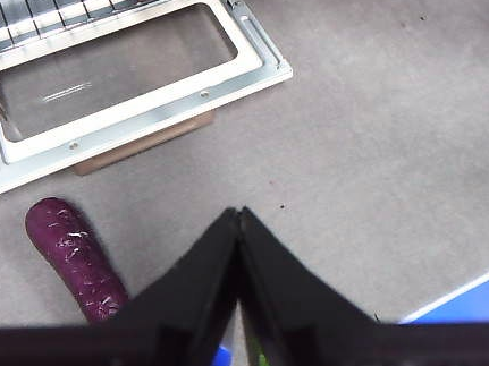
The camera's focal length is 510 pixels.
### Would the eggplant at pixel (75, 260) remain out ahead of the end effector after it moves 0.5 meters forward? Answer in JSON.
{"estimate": false}

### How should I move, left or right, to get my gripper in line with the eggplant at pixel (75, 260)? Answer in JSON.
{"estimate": "left"}

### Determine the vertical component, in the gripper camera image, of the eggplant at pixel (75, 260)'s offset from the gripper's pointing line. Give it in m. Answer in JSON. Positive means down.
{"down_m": 0.170}

